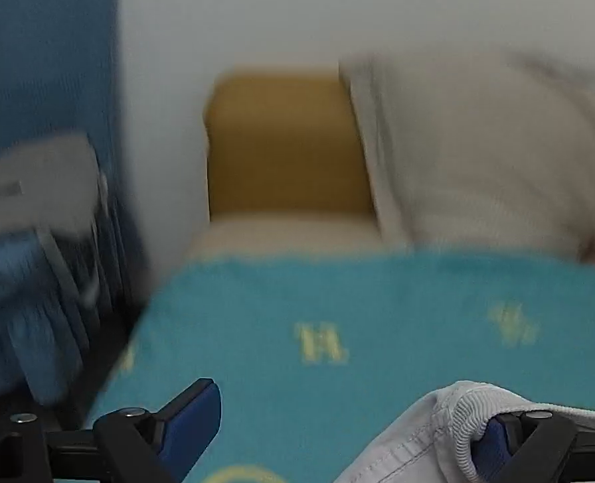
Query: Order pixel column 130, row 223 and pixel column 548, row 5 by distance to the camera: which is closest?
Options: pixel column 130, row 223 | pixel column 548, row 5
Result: pixel column 548, row 5
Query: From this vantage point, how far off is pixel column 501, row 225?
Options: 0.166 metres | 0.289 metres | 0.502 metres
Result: 0.502 metres
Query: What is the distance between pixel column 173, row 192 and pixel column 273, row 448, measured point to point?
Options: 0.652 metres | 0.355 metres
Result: 0.652 metres
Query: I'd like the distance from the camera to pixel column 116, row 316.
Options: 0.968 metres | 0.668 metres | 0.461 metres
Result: 0.968 metres
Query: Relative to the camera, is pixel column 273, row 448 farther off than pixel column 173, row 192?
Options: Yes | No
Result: No
